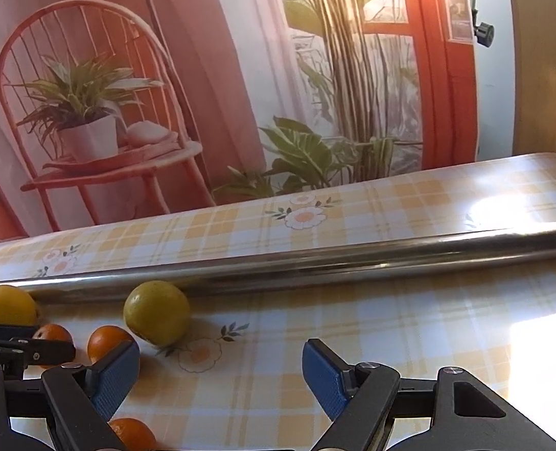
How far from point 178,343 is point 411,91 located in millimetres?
513

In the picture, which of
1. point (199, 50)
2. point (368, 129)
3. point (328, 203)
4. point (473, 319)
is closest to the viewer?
point (473, 319)

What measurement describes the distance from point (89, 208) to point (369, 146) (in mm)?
607

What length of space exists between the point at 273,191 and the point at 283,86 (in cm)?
20.5

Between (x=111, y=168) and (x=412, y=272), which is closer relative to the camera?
(x=412, y=272)

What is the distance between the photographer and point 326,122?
2.050 feet

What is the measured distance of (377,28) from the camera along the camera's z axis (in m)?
0.516

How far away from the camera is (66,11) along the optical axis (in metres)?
0.522

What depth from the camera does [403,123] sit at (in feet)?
1.945

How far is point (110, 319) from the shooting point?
28.8 cm

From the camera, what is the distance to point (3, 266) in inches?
15.87

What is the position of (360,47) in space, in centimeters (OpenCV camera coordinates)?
(13.4, -27.5, 54.0)

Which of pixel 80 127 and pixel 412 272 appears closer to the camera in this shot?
pixel 412 272

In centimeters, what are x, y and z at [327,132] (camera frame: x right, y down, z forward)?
(8.6, -15.8, 63.4)

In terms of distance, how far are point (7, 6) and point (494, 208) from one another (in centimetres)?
82.6

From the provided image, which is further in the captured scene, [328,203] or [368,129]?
[368,129]

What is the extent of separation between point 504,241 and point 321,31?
17.04 inches

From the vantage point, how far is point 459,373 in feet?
0.280

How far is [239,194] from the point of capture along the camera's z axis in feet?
2.411

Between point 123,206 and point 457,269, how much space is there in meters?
0.692

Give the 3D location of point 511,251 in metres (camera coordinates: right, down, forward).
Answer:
(0.171, 0.015, 0.240)

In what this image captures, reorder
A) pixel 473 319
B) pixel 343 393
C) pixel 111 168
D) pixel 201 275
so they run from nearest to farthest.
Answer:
pixel 343 393, pixel 473 319, pixel 201 275, pixel 111 168

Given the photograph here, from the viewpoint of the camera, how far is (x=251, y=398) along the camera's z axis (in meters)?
0.210
